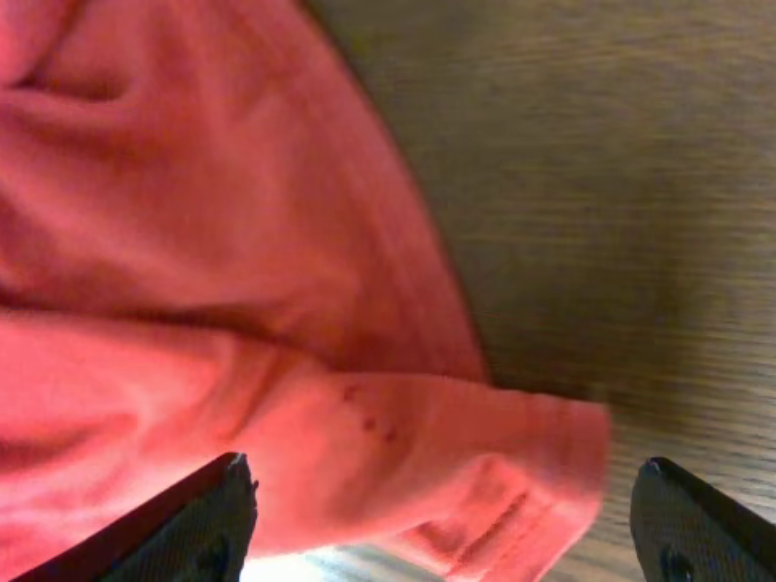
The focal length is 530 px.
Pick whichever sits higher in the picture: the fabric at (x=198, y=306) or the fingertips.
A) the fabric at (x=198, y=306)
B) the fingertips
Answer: A)
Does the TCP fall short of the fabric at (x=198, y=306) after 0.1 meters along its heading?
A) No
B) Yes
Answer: A)
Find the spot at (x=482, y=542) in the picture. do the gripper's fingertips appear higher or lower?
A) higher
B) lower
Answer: A)
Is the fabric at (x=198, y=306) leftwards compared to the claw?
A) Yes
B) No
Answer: A)
